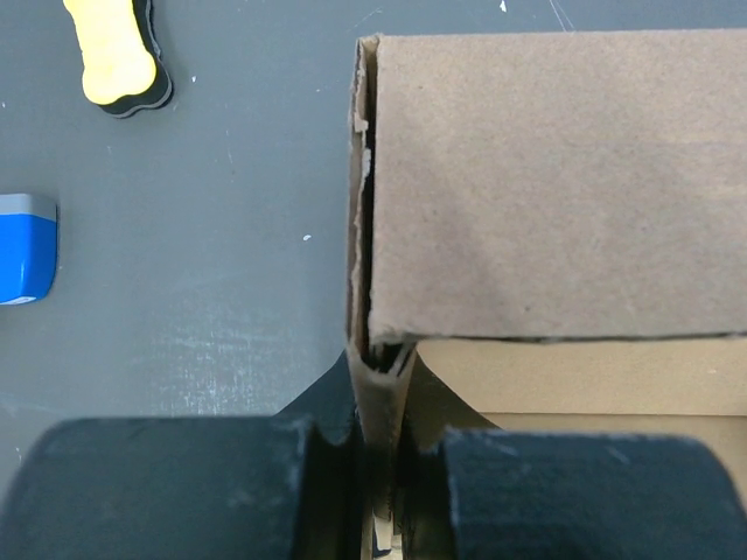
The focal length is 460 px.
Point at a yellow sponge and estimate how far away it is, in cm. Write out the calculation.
Location: (125, 78)
Edge pixels: (83, 61), (156, 45)
Apparent size = sqrt((156 - 83)^2 + (61 - 45)^2) = 75 px
Real size ≈ 3.6 cm
Distance from the camera = focal length * real size / apparent size = 460 * 3.6 / 75 = 22.1 cm
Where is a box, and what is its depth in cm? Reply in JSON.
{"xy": [549, 187], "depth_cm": 7.4}
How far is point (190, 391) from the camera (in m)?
0.226
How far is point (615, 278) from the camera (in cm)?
6.7
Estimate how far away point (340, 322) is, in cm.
22.7
